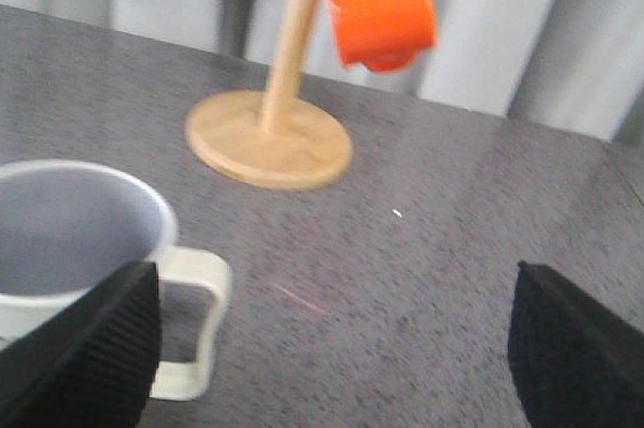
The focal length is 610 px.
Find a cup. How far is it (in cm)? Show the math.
Position in the image: (380, 1)
Opposite edges: (332, 23), (434, 10)
Size in pixels = √((434 − 332)² + (23 − 10)²) = 103 px
Actual size ≈ 7.0 cm
Depth = focal length × actual size ÷ size in pixels = 610 × 7.0 ÷ 103 = 41.5 cm
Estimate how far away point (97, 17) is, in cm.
61.4
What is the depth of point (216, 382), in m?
0.30
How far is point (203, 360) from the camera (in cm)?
26.4
